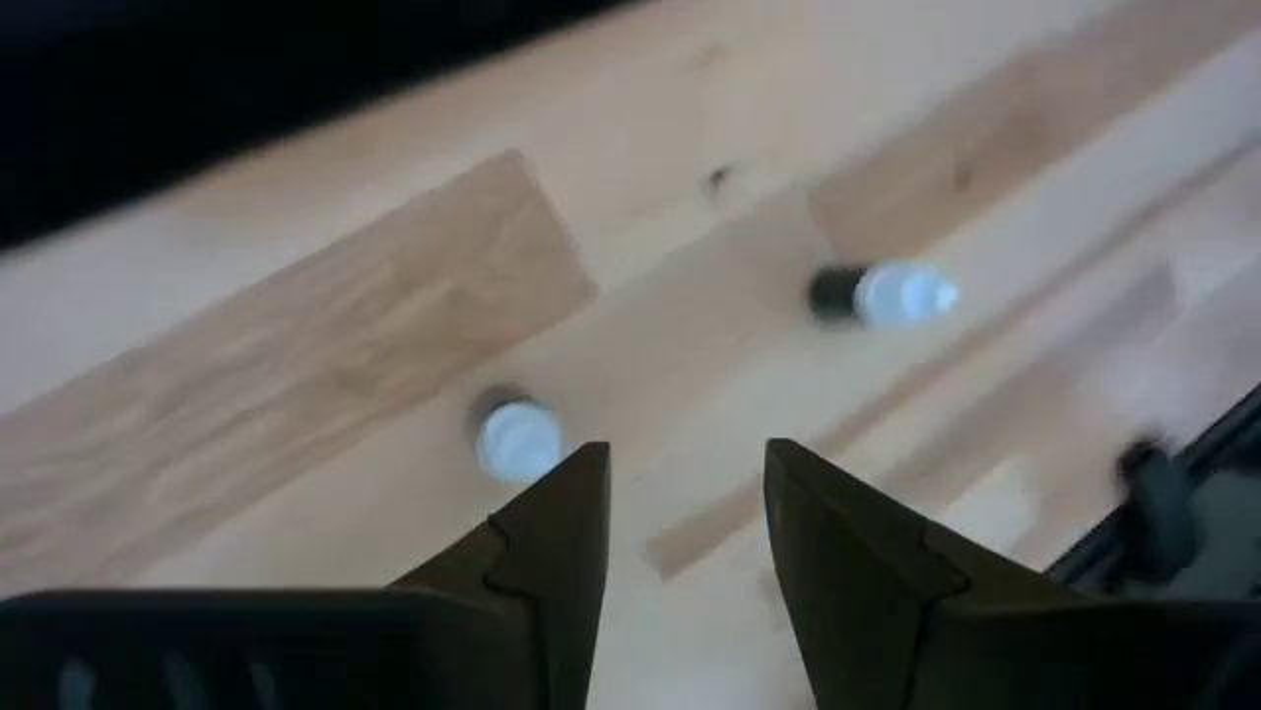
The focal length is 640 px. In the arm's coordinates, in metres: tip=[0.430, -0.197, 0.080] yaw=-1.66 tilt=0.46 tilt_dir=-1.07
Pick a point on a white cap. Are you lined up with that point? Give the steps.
White cap: pixel (519, 434)
Where the gripper would land: (564, 404)
Offset right in the image ≈ -0.021 m
Offset up in the image ≈ 0.000 m
Image right, in the arm's axes = (cos(yaw), sin(yaw)) = (cos(-1.66), sin(-1.66)) = (-0.089, -0.996)
Image up, in the arm's axes = (-sin(yaw), cos(yaw)) = (0.996, -0.089)
Move = offset right × image right + offset up × image up = -0.021 × (-0.089, -0.996) + 0.000 × (0.996, -0.089) = (0.002, 0.021) m
New position = tip + move = (0.430, -0.197) + (0.002, 0.021) = (0.432, -0.176) m
Length of the move = √(0.002² + 0.021²) = 0.021 m
Lined up (within 0.02 m)? 0.021 ≥ 0.02, so no
